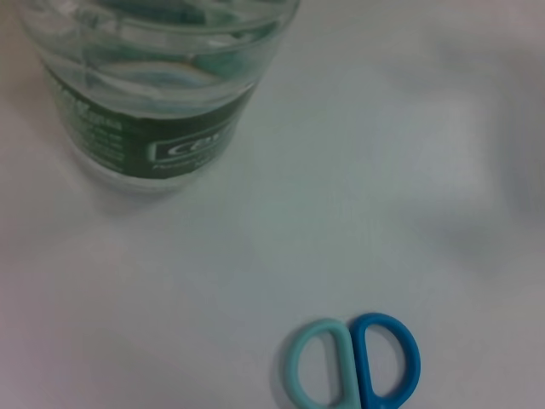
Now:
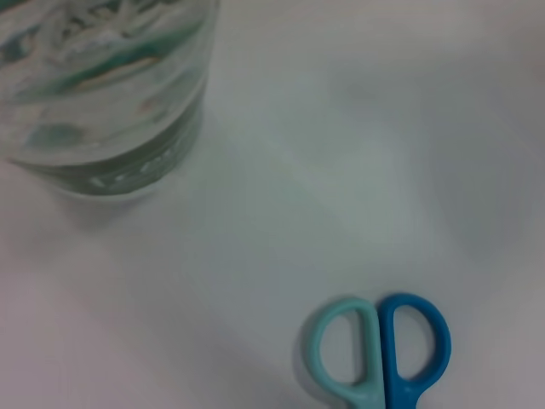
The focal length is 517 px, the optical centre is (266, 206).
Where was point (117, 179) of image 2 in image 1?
[170, 152]
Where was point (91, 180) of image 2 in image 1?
[150, 147]
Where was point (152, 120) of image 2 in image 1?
[227, 90]
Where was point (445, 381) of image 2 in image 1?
[419, 398]
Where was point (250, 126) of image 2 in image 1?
[267, 145]
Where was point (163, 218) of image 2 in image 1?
[180, 214]
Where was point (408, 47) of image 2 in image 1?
[407, 99]
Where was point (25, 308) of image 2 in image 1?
[43, 280]
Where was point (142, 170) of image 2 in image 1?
[191, 148]
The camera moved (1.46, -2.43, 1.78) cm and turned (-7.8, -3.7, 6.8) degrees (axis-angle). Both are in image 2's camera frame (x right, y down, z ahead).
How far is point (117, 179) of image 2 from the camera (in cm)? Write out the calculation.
Match in image 1: (170, 152)
Lens distortion: small
With the camera's turn undone = (170, 152) rotated by (7.8, 3.7, -6.8) degrees = (192, 91)
Shift in y = 91 - 179 = -88 px
Pixels from centre = 91 - 206 = -115 px
Depth = (focal length × move down - pixels from centre × move ahead) / shift = (517 × (-2.43) - (-115) × 1.78) / (-88) = (-1256.31 - (-204.7)) / (-88) = -1051.61 / (-88) = 12.0 cm
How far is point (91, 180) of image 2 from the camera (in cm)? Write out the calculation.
Match in image 1: (150, 147)
Lens distortion: small
With the camera's turn undone = (150, 147) rotated by (7.8, 3.7, -6.8) degrees = (172, 88)
Shift in y = 88 - 180 = -92 px
Pixels from centre = 88 - 206 = -118 px
Depth = (focal length × move down - pixels from centre × move ahead) / shift = (517 × (-2.43) - (-118) × 1.78) / (-92) = (-1256.31 - (-210.04)) / (-92) = -1046.27 / (-92) = 11.4 cm
